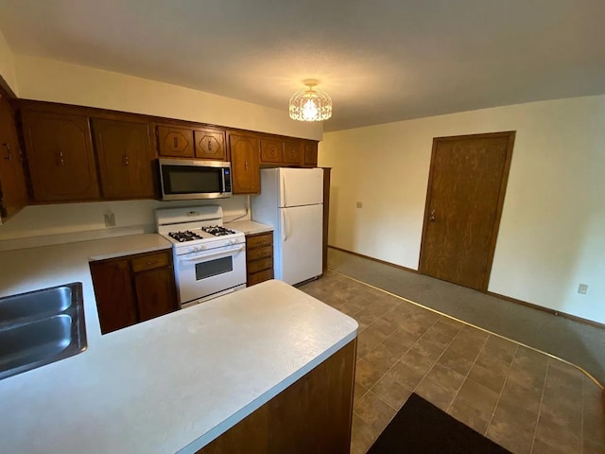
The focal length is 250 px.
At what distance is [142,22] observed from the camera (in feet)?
4.72

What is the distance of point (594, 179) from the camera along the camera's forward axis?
2.58 meters

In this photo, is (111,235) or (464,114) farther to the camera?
(464,114)

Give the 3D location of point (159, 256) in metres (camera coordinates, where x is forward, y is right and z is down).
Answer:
(2.37, -1.34, 0.28)

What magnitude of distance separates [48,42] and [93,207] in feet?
4.43

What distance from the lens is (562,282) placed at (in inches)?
112

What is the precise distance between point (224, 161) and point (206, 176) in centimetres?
29

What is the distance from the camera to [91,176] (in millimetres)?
2201

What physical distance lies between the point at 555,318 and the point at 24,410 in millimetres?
4242

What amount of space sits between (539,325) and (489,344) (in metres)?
0.83

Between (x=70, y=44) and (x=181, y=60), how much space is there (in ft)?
2.27

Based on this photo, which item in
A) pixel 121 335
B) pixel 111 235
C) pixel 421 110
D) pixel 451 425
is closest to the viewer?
pixel 121 335

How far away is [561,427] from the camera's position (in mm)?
1627

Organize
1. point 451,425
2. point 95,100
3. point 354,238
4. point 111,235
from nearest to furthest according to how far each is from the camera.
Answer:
1. point 451,425
2. point 95,100
3. point 111,235
4. point 354,238

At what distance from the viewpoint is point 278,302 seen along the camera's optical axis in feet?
4.25

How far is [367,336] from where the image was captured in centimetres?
251

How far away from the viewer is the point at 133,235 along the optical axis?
2.68 metres

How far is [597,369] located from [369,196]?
3224 millimetres

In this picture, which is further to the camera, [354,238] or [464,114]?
[354,238]

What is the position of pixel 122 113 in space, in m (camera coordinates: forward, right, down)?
(2.27, -1.61, -1.02)

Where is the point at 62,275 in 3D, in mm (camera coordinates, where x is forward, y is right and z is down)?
(1609, -1523, 309)

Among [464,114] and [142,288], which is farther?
[464,114]

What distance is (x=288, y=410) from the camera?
878mm
